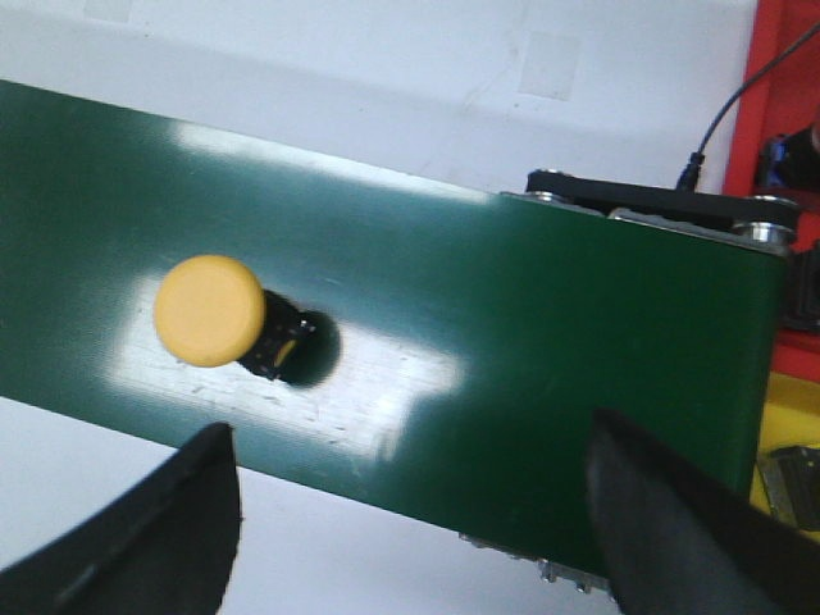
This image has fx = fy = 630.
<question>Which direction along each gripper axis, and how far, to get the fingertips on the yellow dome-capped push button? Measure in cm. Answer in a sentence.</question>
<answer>That's 5.2 cm to the left, 1.2 cm up and 4.7 cm forward.</answer>
